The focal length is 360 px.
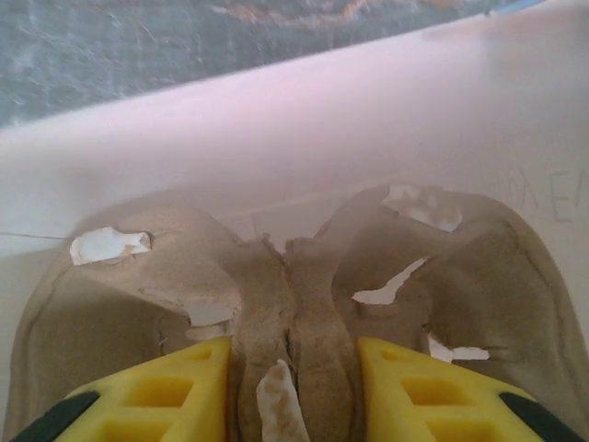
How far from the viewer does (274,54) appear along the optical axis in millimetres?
256

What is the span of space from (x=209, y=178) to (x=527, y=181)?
230 millimetres

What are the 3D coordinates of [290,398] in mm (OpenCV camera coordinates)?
(-2, 36, 71)

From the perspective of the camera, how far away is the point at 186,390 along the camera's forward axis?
0.073 meters

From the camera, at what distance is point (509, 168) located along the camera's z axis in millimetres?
256

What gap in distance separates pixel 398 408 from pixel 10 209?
31.4cm

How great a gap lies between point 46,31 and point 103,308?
0.252 meters

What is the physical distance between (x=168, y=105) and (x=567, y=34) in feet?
0.938

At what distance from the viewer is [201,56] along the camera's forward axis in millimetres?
257

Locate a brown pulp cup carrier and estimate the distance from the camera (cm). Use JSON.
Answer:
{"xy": [121, 295], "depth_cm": 11.0}

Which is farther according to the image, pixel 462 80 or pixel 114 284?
pixel 462 80

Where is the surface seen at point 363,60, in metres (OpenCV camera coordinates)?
(0.047, -0.112, 0.254)

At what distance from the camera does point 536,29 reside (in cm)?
24.9

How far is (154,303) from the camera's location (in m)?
0.112

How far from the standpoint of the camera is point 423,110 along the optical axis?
25.6cm

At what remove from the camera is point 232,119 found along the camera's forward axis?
260 mm

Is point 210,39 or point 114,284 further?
point 210,39
